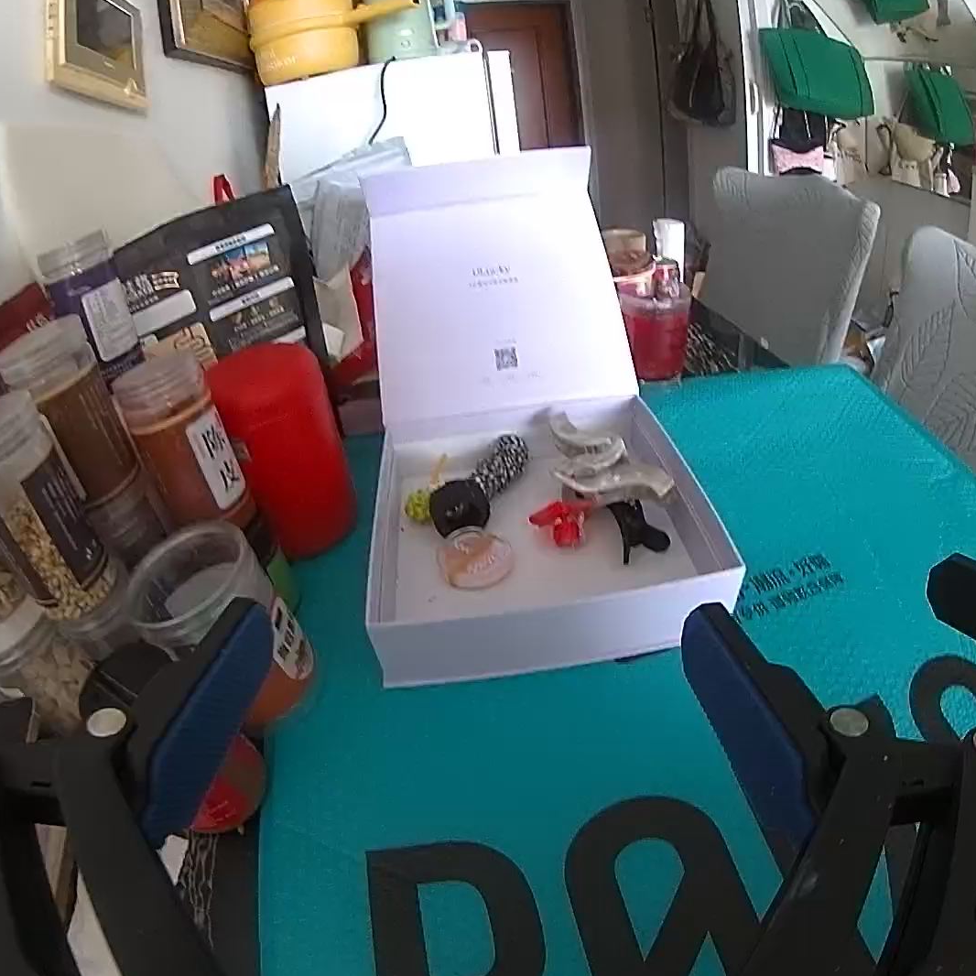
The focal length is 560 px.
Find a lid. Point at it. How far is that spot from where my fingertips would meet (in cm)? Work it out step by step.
Where the fingertips would meet: at (470, 594), depth: about 13.1 cm
Lid: at (497, 309), depth: about 49.5 cm
Ahead = object depth - fingertip depth = 49.5 - 13.1 = 36.4 cm
Right of the fingertips: about 2.4 cm
Down from the fingertips: about -15.9 cm
Distance = sqrt(ahead^2 + right^2 + down^2) = sqrt(36.4^2 + 2.4^2 + (-15.9)^2) = 39.8 cm
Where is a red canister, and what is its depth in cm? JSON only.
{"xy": [268, 393], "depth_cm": 36.5}
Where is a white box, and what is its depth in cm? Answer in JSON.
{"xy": [486, 252], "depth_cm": 51.1}
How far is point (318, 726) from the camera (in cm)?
30.0
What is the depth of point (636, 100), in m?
2.767
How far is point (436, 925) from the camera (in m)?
0.194
